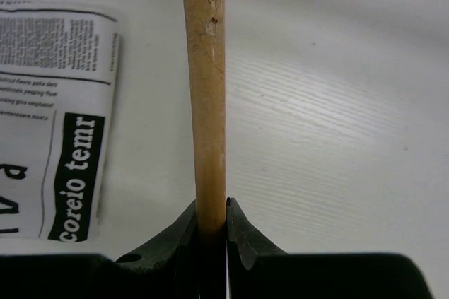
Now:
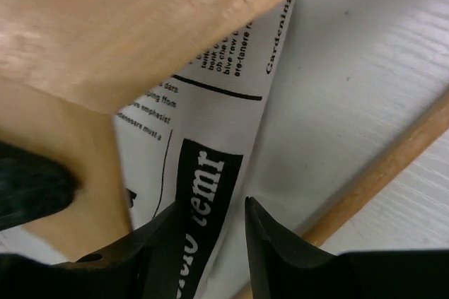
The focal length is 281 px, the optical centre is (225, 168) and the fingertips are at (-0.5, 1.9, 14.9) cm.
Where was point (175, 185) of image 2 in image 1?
[61, 145]
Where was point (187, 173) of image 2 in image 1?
[69, 134]
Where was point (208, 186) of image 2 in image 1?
[85, 138]
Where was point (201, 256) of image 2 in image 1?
[88, 189]
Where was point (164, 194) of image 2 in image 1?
[53, 152]
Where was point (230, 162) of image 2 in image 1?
[98, 121]
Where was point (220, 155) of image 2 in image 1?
[91, 117]
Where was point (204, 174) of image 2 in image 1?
[82, 131]
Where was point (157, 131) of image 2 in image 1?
[44, 115]
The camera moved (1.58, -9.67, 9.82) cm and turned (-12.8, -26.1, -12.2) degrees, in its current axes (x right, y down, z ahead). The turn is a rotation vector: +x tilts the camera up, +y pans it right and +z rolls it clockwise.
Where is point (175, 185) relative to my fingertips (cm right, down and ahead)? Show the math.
In image 1: (61, 145)
Lens distortion: small
With the camera's turn undone = (61, 145) rotated by (12.8, 26.1, 12.2) degrees = (214, 68)
Parallax in y = 68 - 185 = -117 px
Pixels from centre = 68 - 168 = -100 px
Depth = (focal length · move down - pixels from centre · move ahead) / parallax = (281 · (-9.67) - (-100) · 9.82) / (-117) = (-2717.27 - (-982)) / (-117) = -1735.27 / (-117) = 14.8 cm
Right of the camera = (x - centre x) · depth / focal length = (175 - 225) · 14.8 / 281 = -2.6 cm
Down from the camera = (y - centre y) · depth / focal length = (185 - 168) · 14.8 / 281 = 0.9 cm
From the fingertips = (right, down, depth) - fingertips = (-2.6, 0.9, 14.8) - (-0.5, 1.9, 14.9) = (-2.1, -1.0, -0.1) cm
Would the fingertips close on that exact spot? maybe
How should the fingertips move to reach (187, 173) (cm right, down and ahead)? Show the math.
In image 1: (69, 134)
Lens distortion: small
With the camera's turn undone = (69, 134) rotated by (12.8, 26.1, 12.2) degrees = (222, 58)
Parallax in y = 58 - 173 = -115 px
Pixels from centre = 58 - 168 = -110 px
Depth = (focal length · move down - pixels from centre · move ahead) / parallax = (281 · (-9.67) - (-110) · 9.82) / (-115) = (-2717.27 - (-1080.2)) / (-115) = -1637.07 / (-115) = 14.2 cm
Right of the camera = (x - centre x) · depth / focal length = (187 - 225) · 14.2 / 281 = -1.9 cm
Down from the camera = (y - centre y) · depth / focal length = (173 - 168) · 14.2 / 281 = 0.3 cm
From the fingertips = (right, down, depth) - fingertips = (-1.9, 0.3, 14.2) - (-0.5, 1.9, 14.9) = (-1.4, -1.6, -0.7) cm
Would the fingertips close on that exact spot? maybe
